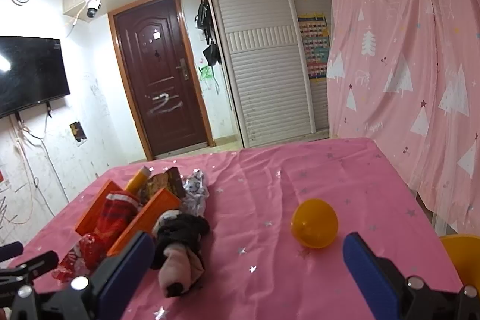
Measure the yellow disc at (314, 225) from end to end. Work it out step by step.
True size ~ 4.1 cm
Edges: (314, 198), (314, 248)
Size in the image = 248 - 198 = 50 px
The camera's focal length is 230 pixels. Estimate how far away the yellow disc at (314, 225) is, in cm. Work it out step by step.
Distance from the camera = focal length * true size / size in the image = 230 * 4.1 / 50 = 18.9 cm
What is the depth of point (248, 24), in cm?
178.7
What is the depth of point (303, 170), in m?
0.313
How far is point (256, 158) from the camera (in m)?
0.380
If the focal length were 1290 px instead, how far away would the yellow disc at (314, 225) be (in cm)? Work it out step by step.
Distance from the camera = focal length * true size / size in the image = 1290 * 4.1 / 50 = 105.8 cm
